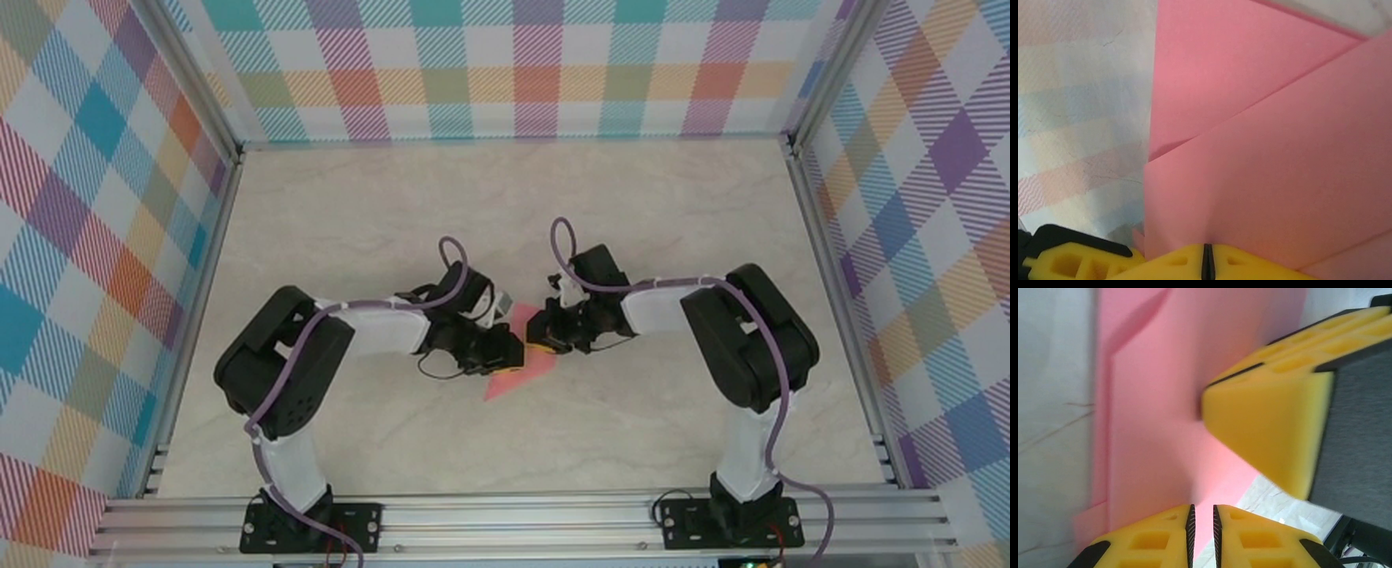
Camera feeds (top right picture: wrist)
Own-frame vertical gripper shift toward the sheet at [1286, 158]:
Up
left or right from the gripper to the sheet at [1286, 158]:
Right
